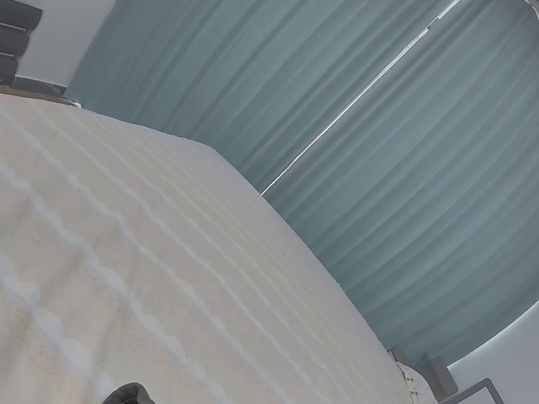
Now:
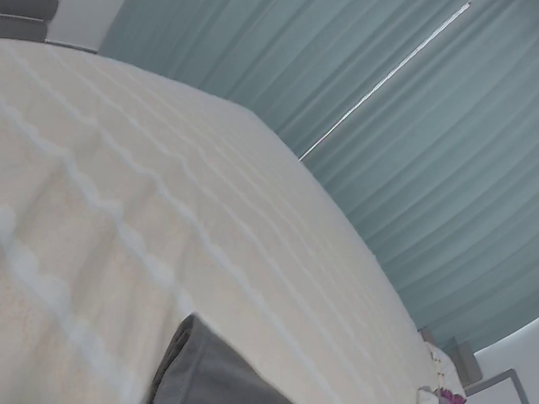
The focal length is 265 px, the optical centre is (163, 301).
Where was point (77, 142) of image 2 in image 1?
[2, 214]
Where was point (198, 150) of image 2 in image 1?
[142, 203]
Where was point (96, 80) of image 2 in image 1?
[39, 132]
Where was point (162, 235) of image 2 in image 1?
[84, 314]
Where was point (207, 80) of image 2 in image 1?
[172, 116]
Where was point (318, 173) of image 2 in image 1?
[283, 204]
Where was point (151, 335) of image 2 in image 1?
out of view
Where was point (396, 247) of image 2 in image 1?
[362, 271]
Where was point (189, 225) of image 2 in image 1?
[118, 297]
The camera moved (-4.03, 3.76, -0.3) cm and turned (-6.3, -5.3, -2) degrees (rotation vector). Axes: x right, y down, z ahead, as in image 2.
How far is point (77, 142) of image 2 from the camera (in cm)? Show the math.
Same point in image 1: (2, 214)
Lens distortion: too large to triangulate
Depth by eye ≈ 20.1 cm
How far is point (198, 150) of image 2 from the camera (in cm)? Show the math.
Same point in image 1: (142, 203)
Lens distortion: too large to triangulate
Depth by eye ≈ 34.1 cm
